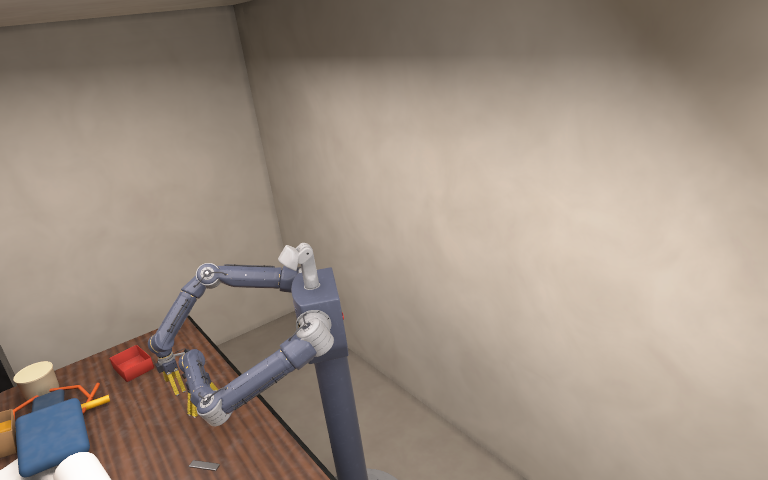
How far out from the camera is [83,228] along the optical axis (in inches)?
138.95

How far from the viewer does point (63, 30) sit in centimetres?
318.8

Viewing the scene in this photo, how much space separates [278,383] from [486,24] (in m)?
2.836

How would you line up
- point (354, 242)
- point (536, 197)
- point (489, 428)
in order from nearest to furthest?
point (536, 197), point (489, 428), point (354, 242)

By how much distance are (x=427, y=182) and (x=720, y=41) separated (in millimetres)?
1429

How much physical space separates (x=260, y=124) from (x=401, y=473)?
8.830 feet

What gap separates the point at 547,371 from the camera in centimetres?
240.8

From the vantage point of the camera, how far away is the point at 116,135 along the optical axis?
3508mm

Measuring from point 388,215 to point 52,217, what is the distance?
221.6 cm

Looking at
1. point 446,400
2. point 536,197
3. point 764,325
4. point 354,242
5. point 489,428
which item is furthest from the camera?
point 354,242

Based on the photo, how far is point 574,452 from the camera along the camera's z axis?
244.1 cm

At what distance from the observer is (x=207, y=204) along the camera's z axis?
4007 millimetres

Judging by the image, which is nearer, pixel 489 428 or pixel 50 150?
pixel 489 428

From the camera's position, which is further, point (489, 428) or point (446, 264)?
point (489, 428)

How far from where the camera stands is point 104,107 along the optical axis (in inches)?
134.81

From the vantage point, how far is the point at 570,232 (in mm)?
2048

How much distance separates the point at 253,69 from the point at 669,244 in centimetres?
310.1

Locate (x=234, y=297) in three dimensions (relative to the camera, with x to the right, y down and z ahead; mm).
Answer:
(-1244, 479, 4346)

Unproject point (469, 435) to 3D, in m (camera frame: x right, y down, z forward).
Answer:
(0.511, 1.168, 3.120)

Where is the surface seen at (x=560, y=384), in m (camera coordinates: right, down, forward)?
(0.800, 0.655, 2.368)

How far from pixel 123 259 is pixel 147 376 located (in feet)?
4.324

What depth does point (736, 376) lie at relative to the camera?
1708 millimetres

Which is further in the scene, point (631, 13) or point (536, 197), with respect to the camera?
point (536, 197)
